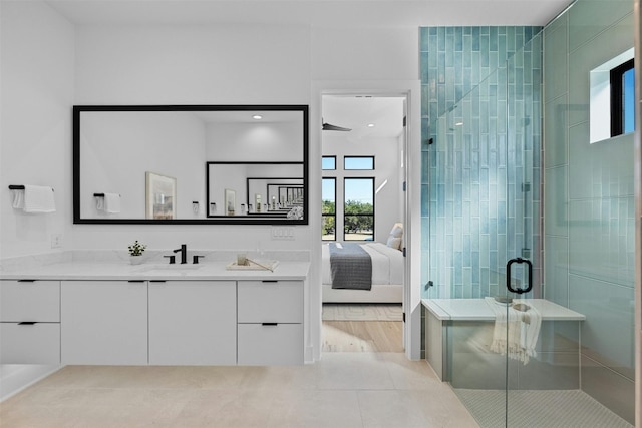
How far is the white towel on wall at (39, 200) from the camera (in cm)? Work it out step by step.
Edges: (23, 199), (54, 199)
True size ~ 20.7 cm
Apparent size = 54 - 23 = 31 px
Focal length ~ 390 px
Depth = focal length * true size / apparent size = 390 * 20.7 / 31 = 260.4 cm
